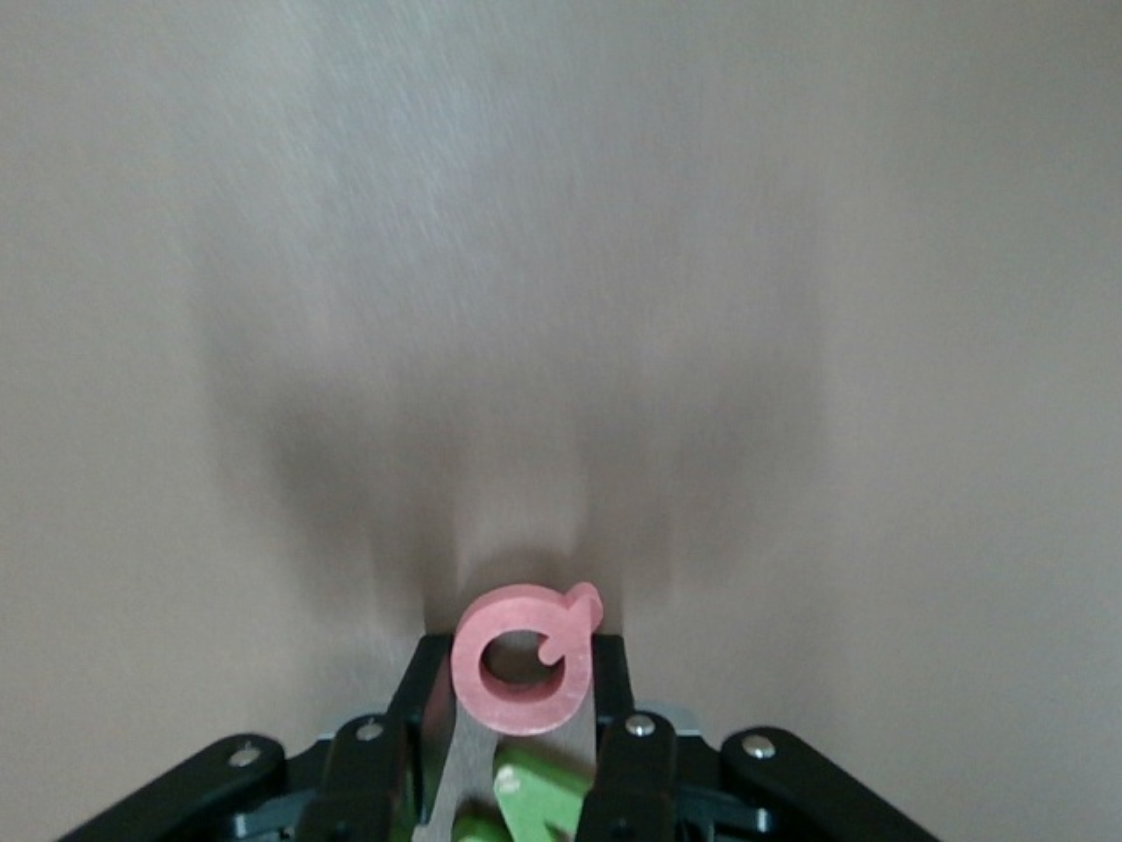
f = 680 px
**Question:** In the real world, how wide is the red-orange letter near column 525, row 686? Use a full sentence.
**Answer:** Measured across, the red-orange letter near column 525, row 686 comes to 3.0 cm.

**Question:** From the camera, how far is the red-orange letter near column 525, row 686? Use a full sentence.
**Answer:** The red-orange letter near column 525, row 686 has a depth from the camera of 15.4 cm.

